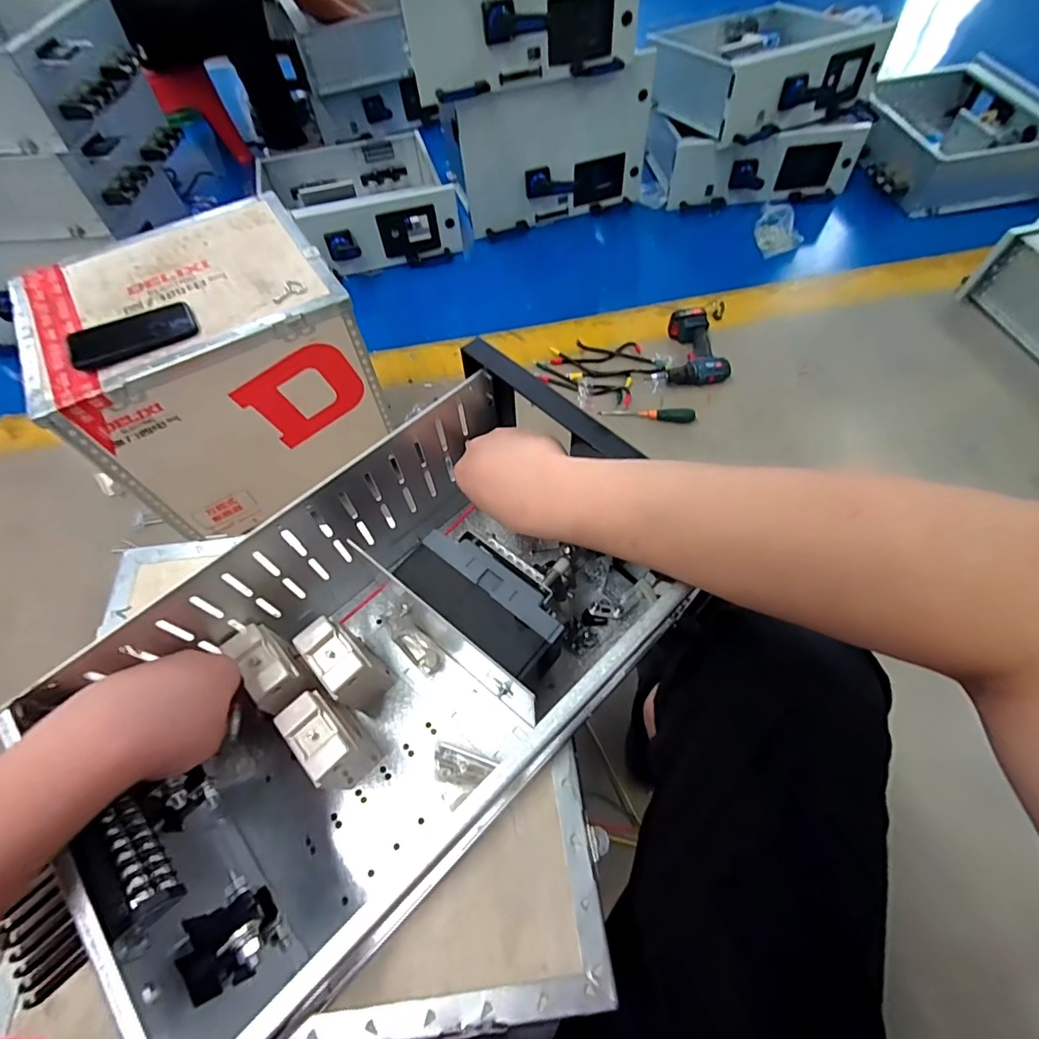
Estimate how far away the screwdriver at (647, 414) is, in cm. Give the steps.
Edge pixels: (601, 415), (696, 415)
Physical size across the line of sight ≈ 22.6 cm
Size in the image = 696 - 601 = 95 px
Focal length ≈ 510 px
Distance from the camera = focal length * physical size / size in the image = 510 * 22.6 / 95 = 121.3 cm
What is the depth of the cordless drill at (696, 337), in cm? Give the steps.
Edge pixels: (698, 308), (698, 386)
Physical size across the line of sight ≈ 19.7 cm
Size in the image = 386 - 308 = 78 px
Distance from the camera = focal length * physical size / size in the image = 510 * 19.7 / 78 = 128.8 cm
